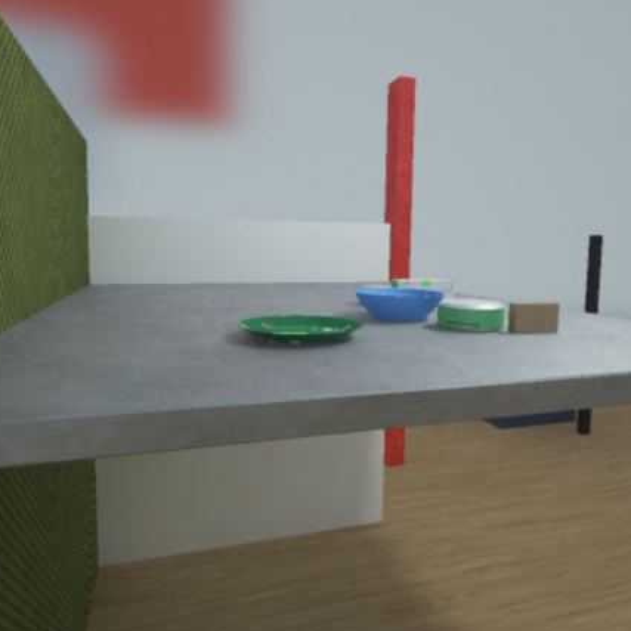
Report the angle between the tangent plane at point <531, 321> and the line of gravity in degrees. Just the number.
0
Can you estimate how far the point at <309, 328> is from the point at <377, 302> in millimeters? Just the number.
130
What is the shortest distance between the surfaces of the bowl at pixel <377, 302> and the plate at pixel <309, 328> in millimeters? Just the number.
83
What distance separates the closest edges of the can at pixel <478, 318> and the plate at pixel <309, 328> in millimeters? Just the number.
121
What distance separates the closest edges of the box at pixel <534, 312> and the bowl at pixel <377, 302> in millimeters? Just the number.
100
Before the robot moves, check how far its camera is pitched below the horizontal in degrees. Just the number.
8
